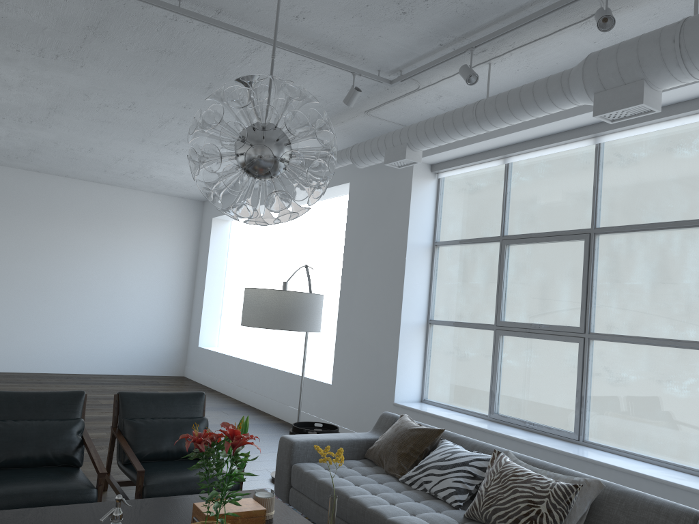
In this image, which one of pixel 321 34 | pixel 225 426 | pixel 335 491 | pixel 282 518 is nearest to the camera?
pixel 225 426

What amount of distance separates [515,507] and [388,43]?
9.74ft

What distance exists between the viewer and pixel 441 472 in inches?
134

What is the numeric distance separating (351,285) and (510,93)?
3.16m

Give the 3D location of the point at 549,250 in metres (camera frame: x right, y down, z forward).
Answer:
(5.58, -0.31, 16.93)

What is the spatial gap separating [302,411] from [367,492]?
3864mm

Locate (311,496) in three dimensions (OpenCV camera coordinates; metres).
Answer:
(-0.23, 1.40, 3.60)

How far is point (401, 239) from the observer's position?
592cm

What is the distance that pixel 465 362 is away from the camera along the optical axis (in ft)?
47.8

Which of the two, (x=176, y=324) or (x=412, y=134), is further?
(x=176, y=324)

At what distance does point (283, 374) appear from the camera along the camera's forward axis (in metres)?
7.70

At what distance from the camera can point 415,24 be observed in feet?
12.5

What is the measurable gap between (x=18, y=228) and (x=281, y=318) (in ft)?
27.1

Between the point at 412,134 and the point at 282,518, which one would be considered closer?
the point at 282,518

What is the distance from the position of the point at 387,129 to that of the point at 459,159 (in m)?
0.80

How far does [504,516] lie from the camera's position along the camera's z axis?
2815 millimetres

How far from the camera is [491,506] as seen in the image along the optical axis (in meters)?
2.90

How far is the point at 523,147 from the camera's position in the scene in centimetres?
502

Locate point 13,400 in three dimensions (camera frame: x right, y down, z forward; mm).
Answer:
(-2150, 884, 3872)

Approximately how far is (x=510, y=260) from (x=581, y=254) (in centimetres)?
285

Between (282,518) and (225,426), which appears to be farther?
(282,518)

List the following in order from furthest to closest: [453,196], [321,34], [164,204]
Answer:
[453,196] > [164,204] > [321,34]

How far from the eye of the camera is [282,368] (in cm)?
807
